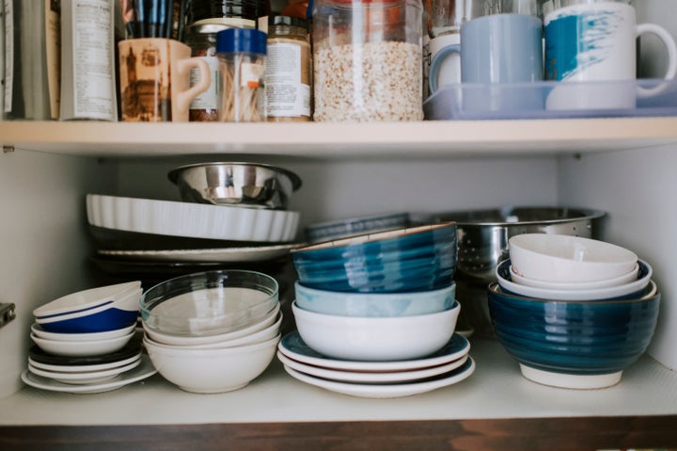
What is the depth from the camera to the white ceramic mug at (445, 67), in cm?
90.2
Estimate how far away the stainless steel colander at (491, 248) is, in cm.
100.0
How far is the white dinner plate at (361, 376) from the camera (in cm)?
77.4
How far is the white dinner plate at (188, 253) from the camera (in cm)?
93.2
